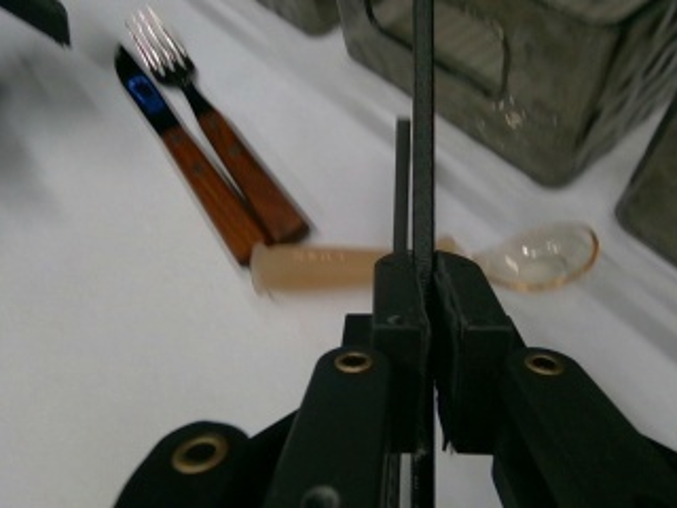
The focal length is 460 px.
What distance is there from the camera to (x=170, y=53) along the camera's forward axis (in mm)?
295

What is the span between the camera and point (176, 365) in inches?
7.25

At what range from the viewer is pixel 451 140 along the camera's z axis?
0.214 m

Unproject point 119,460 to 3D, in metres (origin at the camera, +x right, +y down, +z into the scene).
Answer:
(-0.078, 0.074, 0.169)

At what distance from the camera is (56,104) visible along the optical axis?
0.963ft

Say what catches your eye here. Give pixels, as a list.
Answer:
- black chopstick (419,109)
- clear plastic spoon (544,255)

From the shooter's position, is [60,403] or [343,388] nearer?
[343,388]

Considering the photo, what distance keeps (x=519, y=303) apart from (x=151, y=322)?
14.8 cm

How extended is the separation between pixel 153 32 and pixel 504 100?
0.813 ft

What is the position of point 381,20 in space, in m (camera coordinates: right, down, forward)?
(0.020, -0.108, 0.212)

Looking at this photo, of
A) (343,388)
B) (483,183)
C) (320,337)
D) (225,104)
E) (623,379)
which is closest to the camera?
(343,388)

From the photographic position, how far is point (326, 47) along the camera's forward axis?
27.1 cm

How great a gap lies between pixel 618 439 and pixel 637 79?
16.0 centimetres

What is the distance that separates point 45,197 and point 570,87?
0.831 feet

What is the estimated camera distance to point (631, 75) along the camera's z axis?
0.155 metres

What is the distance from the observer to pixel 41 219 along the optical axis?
0.799 ft

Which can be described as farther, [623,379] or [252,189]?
[252,189]

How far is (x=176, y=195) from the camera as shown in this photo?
23.2 cm
